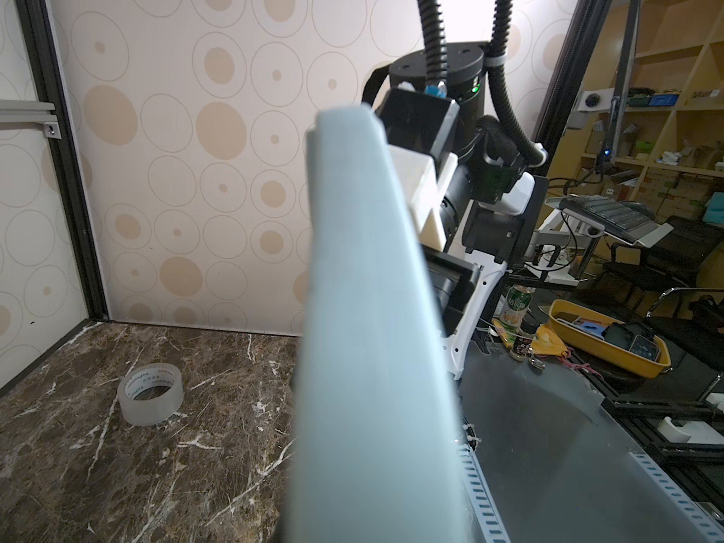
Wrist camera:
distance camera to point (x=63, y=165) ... 59.1 centimetres
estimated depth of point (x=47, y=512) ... 36.7 centimetres
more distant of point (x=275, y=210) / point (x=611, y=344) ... point (x=611, y=344)
